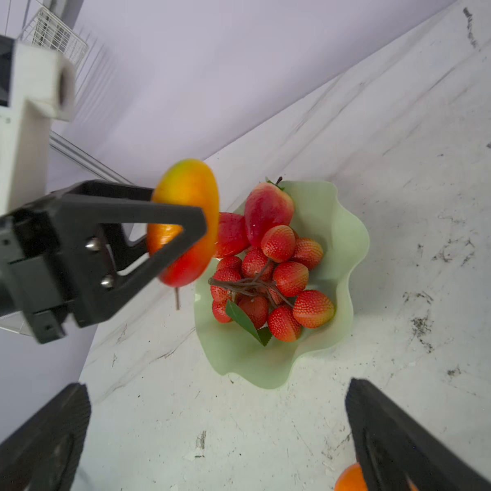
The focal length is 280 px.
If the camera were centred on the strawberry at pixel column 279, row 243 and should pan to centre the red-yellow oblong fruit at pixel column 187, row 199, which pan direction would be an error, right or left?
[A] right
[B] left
[A]
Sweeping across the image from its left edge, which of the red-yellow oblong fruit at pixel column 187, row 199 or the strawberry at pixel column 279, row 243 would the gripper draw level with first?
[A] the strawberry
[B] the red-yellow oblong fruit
[B]
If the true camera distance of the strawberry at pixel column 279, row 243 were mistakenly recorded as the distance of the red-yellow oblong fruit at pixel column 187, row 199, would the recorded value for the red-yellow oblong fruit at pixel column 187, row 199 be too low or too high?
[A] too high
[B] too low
[A]
